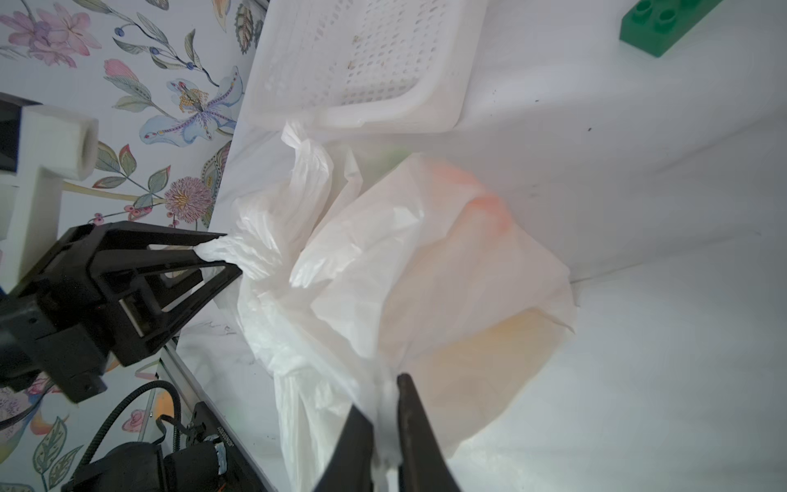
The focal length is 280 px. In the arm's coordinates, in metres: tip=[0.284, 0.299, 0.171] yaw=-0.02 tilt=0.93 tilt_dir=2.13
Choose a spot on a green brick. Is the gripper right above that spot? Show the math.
Green brick: pixel (657, 23)
Where the gripper would land: (497, 346)
Error right in the picture: about 0.127 m
Error up in the picture: about 0.193 m
Picture right, in the arm's axes = (cos(yaw), sin(yaw)) = (cos(-0.02), sin(-0.02)) = (1.000, -0.020)
Picture up, in the arm's axes = (-sin(yaw), cos(yaw)) = (0.020, 1.000)
Move = error right * picture right + error up * picture up = 0.127 * (1.000, -0.020) + 0.193 * (0.020, 1.000) = (0.131, 0.190) m
Target = tip + move = (0.284, 0.299) + (0.131, 0.190) = (0.415, 0.489) m
Length of the move = sqrt(0.131^2 + 0.190^2) = 0.231 m
Lined up (within 0.02 m)? 0.231 >= 0.02, so no
